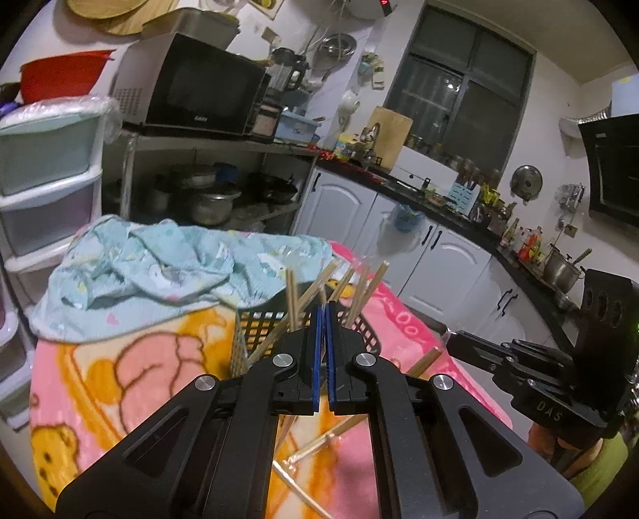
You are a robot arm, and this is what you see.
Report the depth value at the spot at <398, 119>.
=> ~1638 mm
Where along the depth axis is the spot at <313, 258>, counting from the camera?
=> ~620 mm
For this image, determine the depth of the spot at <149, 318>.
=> ~305 mm
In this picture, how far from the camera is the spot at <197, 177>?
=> ~818 mm
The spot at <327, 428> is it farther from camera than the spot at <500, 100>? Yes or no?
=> no
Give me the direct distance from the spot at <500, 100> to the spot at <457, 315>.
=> ~1816 mm
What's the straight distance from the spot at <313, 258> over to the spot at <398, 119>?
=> ~1598 mm
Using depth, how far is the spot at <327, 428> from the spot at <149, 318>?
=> ~306 mm
